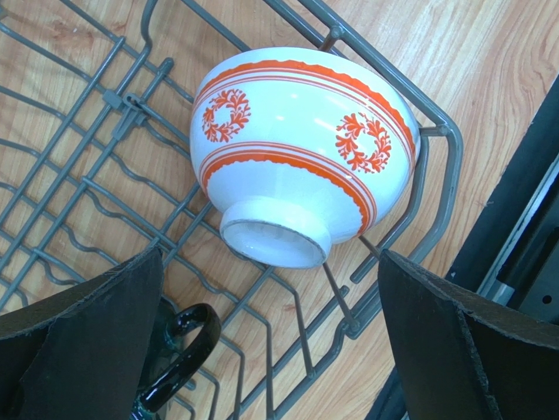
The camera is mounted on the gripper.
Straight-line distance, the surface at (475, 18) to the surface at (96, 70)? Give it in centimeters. Close to 23.3 centimeters.
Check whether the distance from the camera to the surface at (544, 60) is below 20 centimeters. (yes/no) No
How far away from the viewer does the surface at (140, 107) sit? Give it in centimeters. 23.3 centimeters.
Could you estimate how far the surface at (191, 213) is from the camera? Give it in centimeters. About 24.7 centimeters from the camera.
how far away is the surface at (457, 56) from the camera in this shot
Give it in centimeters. Looks like 23.6 centimeters.
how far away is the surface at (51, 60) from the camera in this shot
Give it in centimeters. About 22.9 centimeters from the camera.
